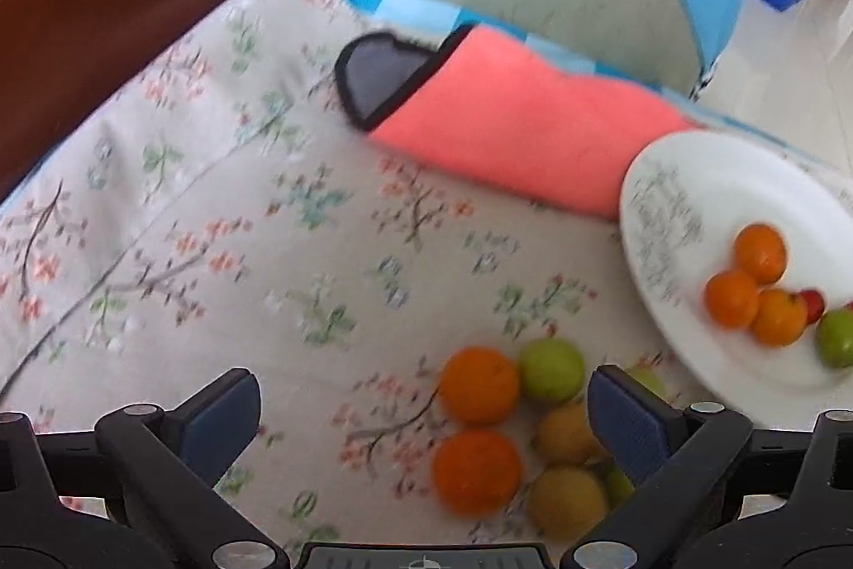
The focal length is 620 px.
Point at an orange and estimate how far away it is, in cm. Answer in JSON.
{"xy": [478, 465], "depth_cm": 20.0}
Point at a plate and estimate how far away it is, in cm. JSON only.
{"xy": [694, 188], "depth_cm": 33.7}
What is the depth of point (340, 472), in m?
0.212
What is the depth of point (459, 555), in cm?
6.2
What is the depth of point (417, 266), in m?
0.279
